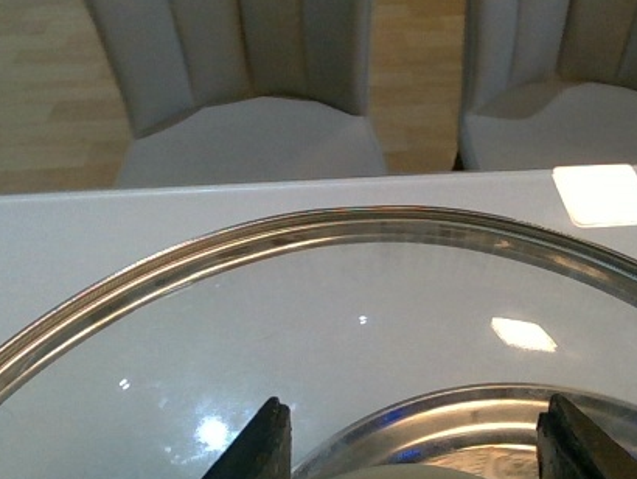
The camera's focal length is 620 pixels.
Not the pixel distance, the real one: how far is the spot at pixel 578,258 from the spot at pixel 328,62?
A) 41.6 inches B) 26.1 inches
A)

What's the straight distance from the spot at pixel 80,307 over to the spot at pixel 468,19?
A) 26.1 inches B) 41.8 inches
B)

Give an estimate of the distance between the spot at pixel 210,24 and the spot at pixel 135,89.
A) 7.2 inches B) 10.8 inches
A)

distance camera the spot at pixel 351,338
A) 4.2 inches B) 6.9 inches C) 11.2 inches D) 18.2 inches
B)

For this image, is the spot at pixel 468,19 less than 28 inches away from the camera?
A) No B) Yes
A)

